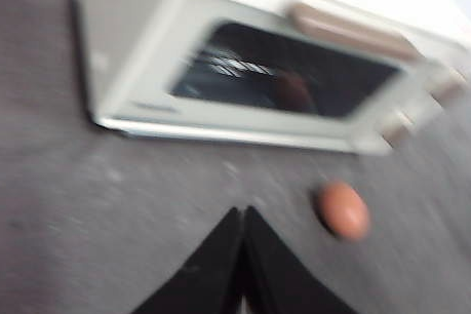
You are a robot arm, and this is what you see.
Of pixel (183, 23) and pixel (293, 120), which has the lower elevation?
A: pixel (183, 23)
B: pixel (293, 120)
B
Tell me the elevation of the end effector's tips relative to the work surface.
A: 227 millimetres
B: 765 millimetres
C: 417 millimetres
A
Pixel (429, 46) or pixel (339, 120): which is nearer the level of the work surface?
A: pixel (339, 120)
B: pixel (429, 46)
A
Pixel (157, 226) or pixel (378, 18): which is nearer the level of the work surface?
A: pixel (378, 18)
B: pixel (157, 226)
B
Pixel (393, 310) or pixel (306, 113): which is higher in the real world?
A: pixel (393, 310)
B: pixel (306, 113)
B
